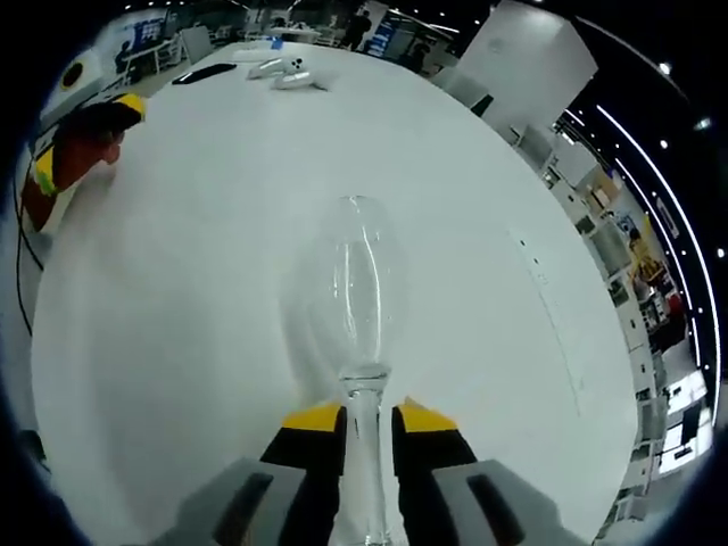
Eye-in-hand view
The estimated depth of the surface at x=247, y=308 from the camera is 142 mm.
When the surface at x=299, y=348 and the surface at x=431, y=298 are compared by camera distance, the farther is the surface at x=431, y=298.
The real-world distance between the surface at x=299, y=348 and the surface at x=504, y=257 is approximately 272 mm.
